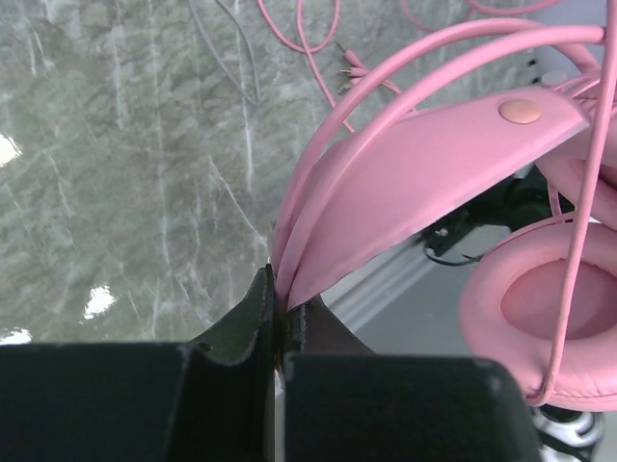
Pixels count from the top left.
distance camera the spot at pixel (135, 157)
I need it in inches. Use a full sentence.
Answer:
The z-distance from the camera to the spot at pixel (135, 157) is 12.0 in.
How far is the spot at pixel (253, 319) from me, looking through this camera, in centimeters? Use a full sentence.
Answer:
The spot at pixel (253, 319) has a depth from the camera of 9.1 cm.
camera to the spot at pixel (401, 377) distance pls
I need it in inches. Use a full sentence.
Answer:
Along the camera's viewing axis, the spot at pixel (401, 377) is 1.3 in out.
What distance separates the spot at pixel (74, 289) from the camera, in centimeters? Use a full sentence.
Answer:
From the viewpoint of this photo, the spot at pixel (74, 289) is 29.1 cm away.
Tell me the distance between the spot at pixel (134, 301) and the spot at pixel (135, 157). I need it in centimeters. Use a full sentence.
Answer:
The distance separating the spot at pixel (134, 301) and the spot at pixel (135, 157) is roughly 12.0 cm.
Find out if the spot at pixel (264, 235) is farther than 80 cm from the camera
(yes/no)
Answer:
No.
